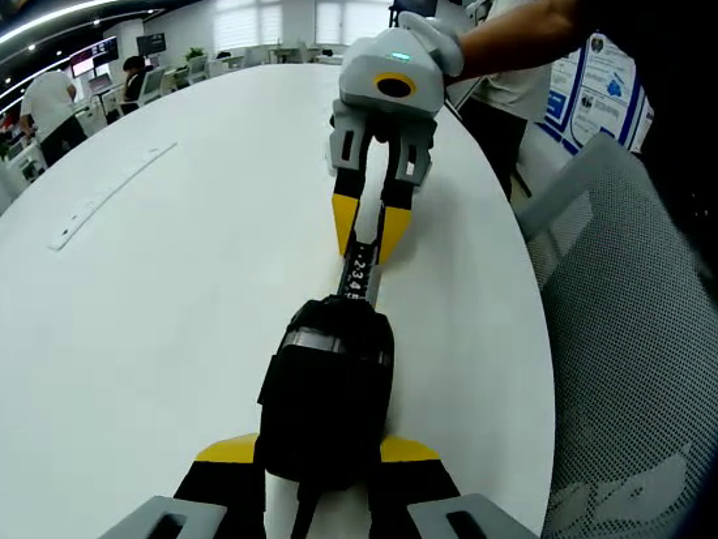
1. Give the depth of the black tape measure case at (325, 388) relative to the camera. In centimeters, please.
Roughly 8.5 centimeters.
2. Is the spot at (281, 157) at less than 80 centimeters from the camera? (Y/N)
Y.
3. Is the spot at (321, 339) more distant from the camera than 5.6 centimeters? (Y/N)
Y.
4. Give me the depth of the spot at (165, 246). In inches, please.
Roughly 8.9 inches.
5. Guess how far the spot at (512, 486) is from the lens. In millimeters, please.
Roughly 119 millimeters.
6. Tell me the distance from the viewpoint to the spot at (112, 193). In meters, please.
Roughly 0.300 meters.
